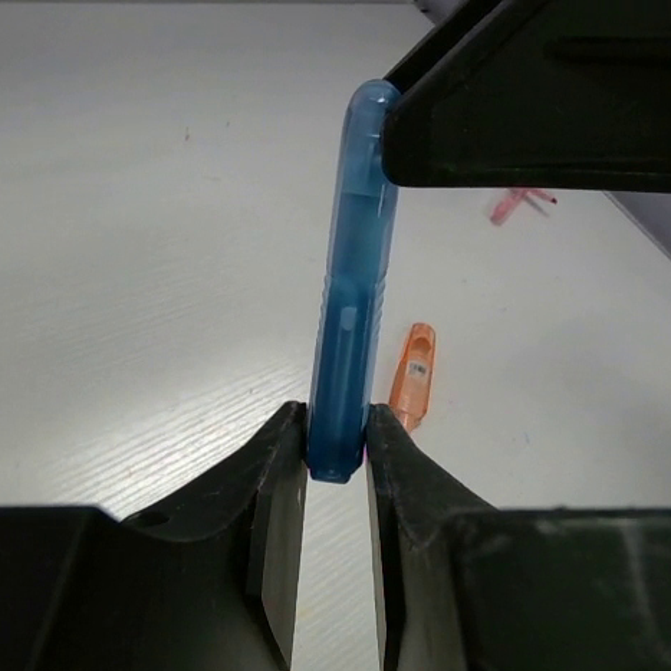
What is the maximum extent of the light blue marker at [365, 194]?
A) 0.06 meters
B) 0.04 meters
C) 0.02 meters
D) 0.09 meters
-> D
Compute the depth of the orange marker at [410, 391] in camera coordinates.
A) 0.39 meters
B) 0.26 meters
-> A
